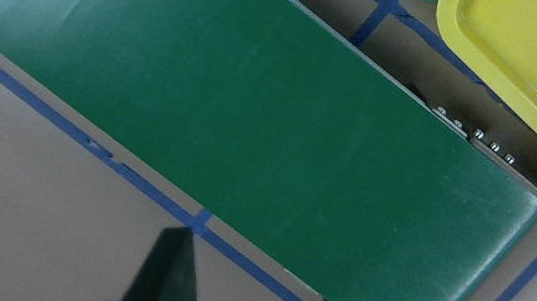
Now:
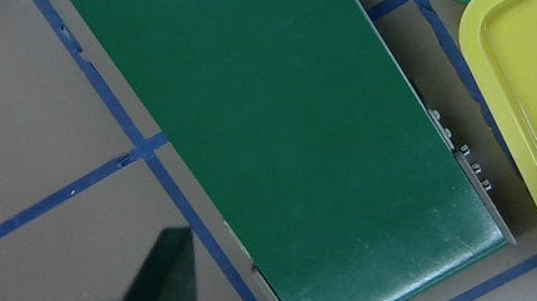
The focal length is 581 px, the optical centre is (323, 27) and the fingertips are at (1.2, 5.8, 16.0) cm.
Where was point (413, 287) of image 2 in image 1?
[477, 275]
